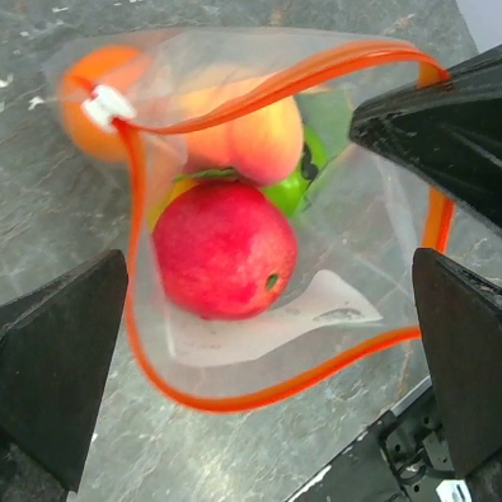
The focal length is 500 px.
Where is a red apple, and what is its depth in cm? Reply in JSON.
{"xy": [225, 248], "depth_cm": 25.7}
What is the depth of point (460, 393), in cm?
10.9
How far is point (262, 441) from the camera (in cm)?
37.9
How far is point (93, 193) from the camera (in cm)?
35.5
